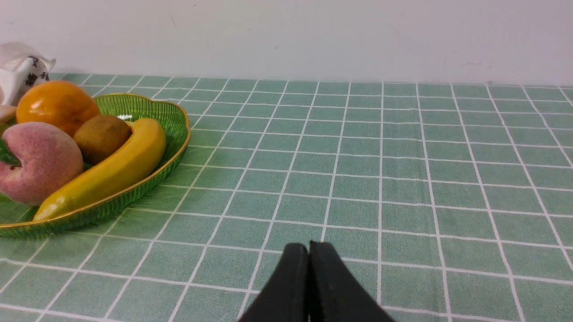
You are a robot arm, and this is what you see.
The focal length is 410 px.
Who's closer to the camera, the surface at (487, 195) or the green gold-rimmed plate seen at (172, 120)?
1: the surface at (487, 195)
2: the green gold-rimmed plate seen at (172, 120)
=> 1
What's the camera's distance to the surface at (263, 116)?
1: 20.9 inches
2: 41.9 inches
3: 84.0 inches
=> 1
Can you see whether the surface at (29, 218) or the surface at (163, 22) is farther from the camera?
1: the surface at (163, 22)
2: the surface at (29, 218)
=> 1
